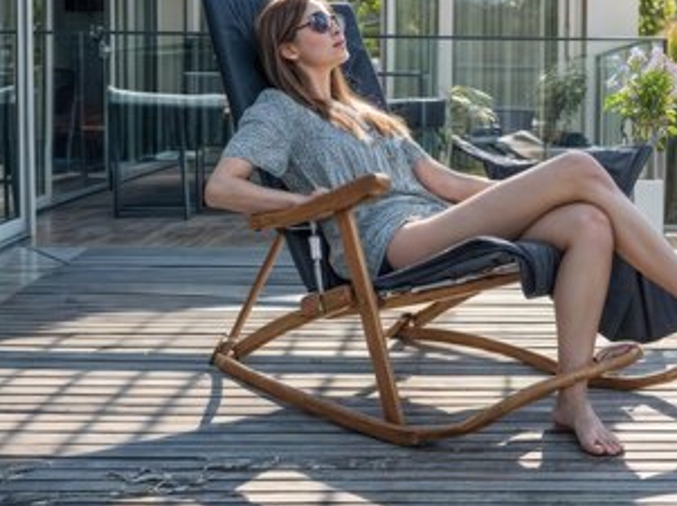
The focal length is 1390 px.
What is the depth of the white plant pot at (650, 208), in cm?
731.2
